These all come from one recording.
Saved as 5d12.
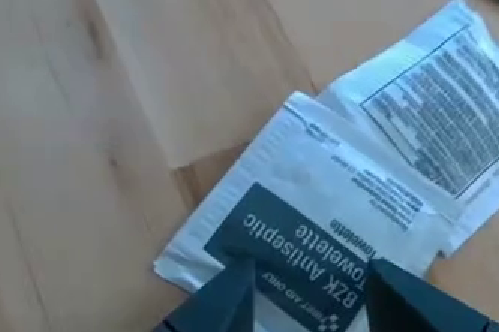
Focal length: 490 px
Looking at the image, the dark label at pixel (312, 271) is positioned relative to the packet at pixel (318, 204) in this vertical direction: down.
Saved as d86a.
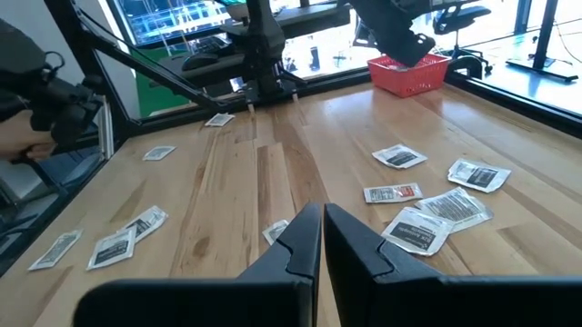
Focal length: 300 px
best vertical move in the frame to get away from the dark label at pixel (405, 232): up
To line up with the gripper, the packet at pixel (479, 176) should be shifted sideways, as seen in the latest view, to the left.
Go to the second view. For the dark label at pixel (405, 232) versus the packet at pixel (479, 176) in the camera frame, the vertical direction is down.
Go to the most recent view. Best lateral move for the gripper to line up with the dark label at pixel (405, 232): right.
